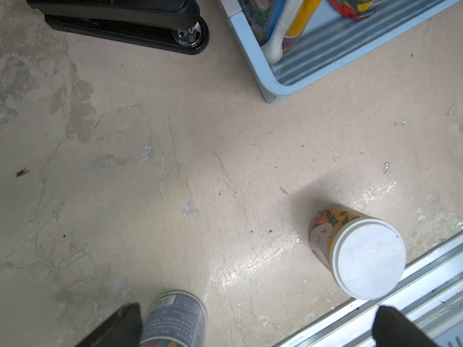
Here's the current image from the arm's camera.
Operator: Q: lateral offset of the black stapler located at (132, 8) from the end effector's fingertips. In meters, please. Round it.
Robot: left 0.10 m
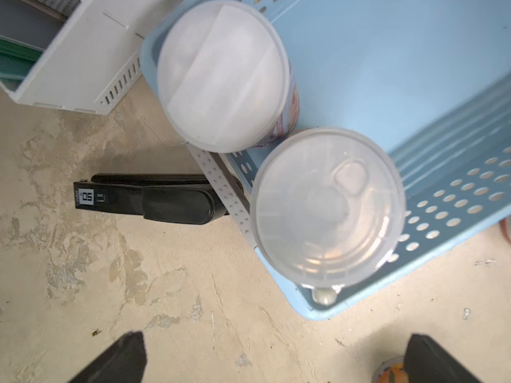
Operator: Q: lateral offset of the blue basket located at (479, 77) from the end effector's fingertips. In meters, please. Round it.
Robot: right 0.16 m
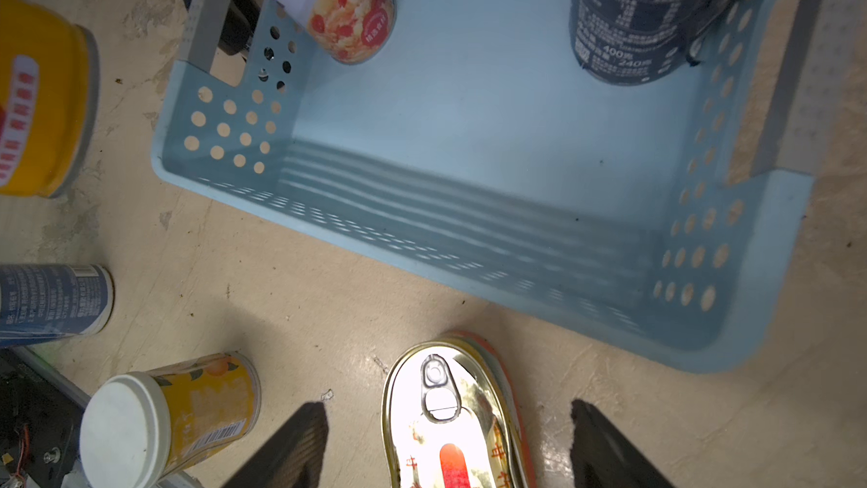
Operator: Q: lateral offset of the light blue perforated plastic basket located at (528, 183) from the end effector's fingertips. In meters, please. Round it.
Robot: right 0.05 m
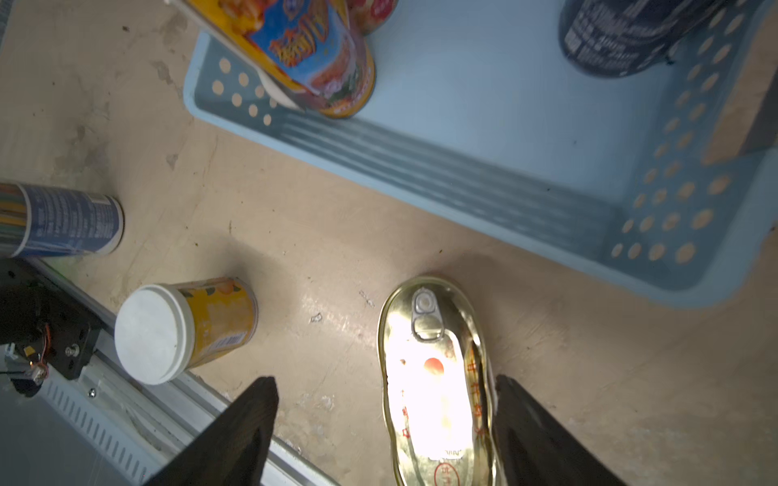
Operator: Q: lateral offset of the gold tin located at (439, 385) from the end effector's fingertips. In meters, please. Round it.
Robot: right 0.03 m
